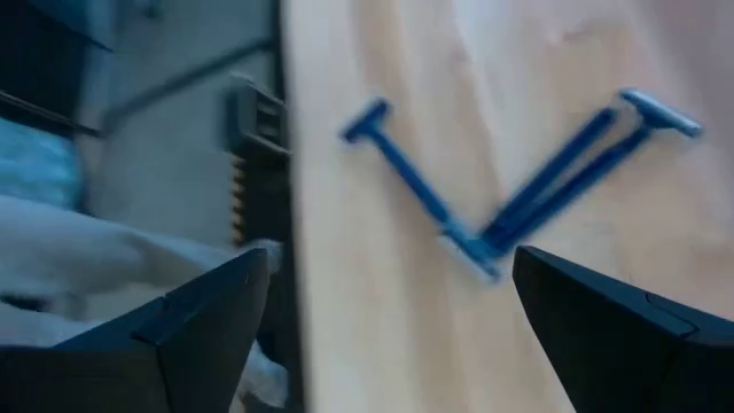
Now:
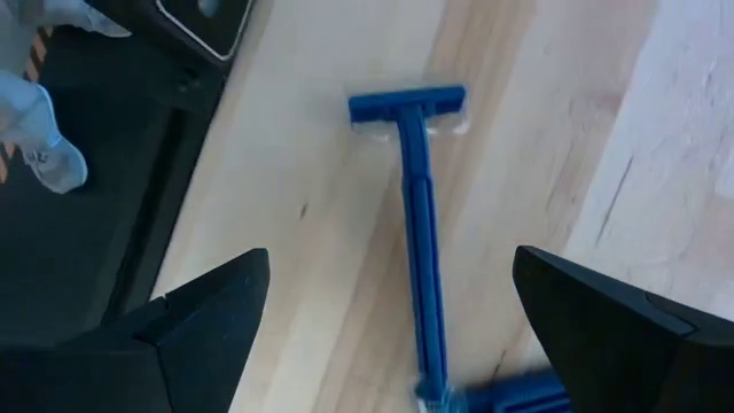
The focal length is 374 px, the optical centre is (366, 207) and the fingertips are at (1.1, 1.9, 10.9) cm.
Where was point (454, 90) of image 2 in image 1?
[378, 101]
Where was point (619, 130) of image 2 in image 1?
[475, 63]
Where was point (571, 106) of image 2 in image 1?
[446, 67]
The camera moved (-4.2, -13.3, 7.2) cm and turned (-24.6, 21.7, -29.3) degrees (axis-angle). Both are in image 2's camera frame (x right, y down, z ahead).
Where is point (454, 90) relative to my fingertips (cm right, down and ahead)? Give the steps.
Match in image 1: (378, 101)
Lens distortion: small
Without the rotation = (378, 101) rotated by (24.6, -21.7, 29.3) degrees = (337, -127)
Shift in y = -127 - 90 = -217 px
Pixels from centre = -127 - 207 = -334 px
Depth = (focal length × move down - pixels from centre × move ahead) / shift = (374 × (-13.3) - (-334) × 7.2) / (-217) = (-4974.2 - (-2404.8)) / (-217) = -2569.4 / (-217) = 11.8 cm
Right of the camera = (x - centre x) × depth / focal length = (454 - 366) × 11.8 / 374 = 2.8 cm
Down from the camera = (y - centre y) × depth / focal length = (90 - 207) × 11.8 / 374 = -3.7 cm
From the fingertips = (right, down, depth) - fingertips = (2.8, -3.7, 11.8) - (1.1, 1.9, 10.9) = (1.7, -5.6, 0.9) cm
Between the fingers? no
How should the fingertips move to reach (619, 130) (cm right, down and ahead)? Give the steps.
Match in image 1: (475, 63)
Lens distortion: small
Without the rotation = (475, 63) rotated by (24.6, -21.7, 29.3) degrees = (455, -85)
Shift in y = -85 - 130 = -215 px
Pixels from centre = -85 - 207 = -292 px
Depth = (focal length × move down - pixels from centre × move ahead) / shift = (374 × (-13.3) - (-292) × 7.2) / (-215) = (-4974.2 - (-2102.4)) / (-215) = -2871.8 / (-215) = 13.4 cm
Right of the camera = (x - centre x) × depth / focal length = (619 - 366) × 13.4 / 374 = 9.1 cm
Down from the camera = (y - centre y) × depth / focal length = (130 - 207) × 13.4 / 374 = -2.8 cm
From the fingertips = (right, down, depth) - fingertips = (9.1, -2.8, 13.4) - (1.1, 1.9, 10.9) = (8.0, -4.7, 2.5) cm
Between the fingers? no
